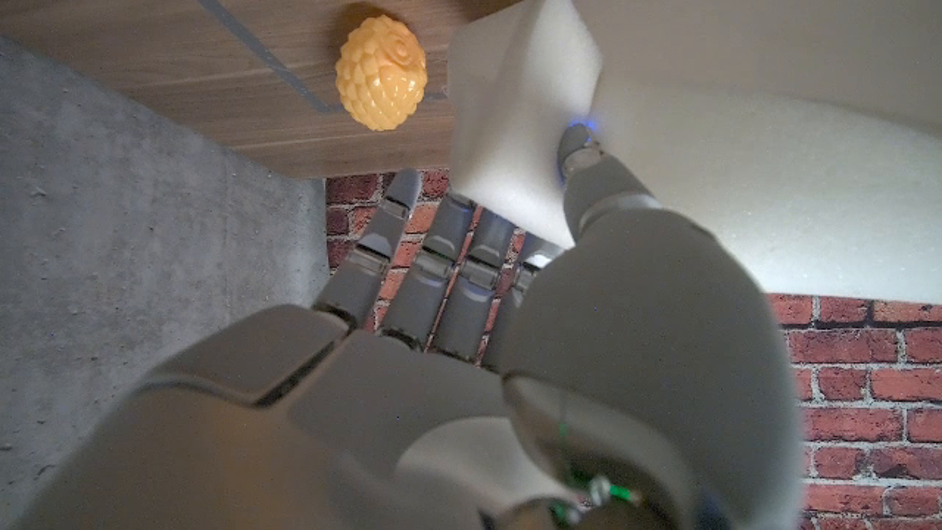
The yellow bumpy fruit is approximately 9.4 cm in width.
